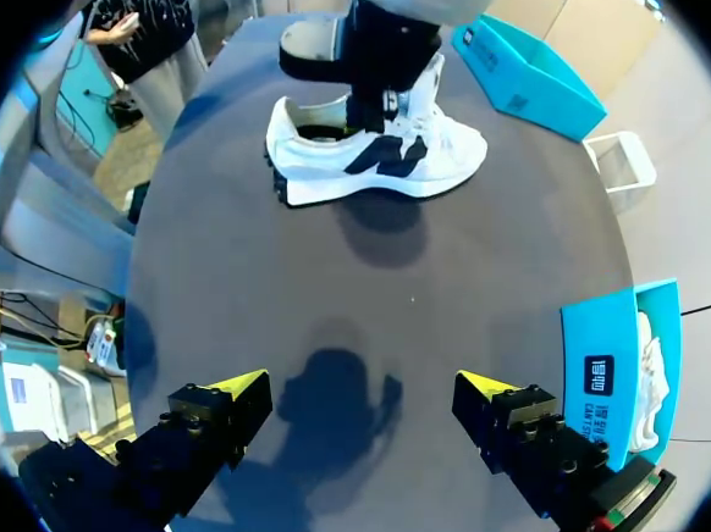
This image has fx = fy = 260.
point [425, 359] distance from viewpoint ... 26.8 centimetres
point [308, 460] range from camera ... 22.6 centimetres
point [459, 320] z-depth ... 28.3 centimetres
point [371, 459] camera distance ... 23.1 centimetres
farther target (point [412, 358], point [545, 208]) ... Point [545, 208]
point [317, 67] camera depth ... 14.7 centimetres
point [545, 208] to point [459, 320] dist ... 26.6 centimetres
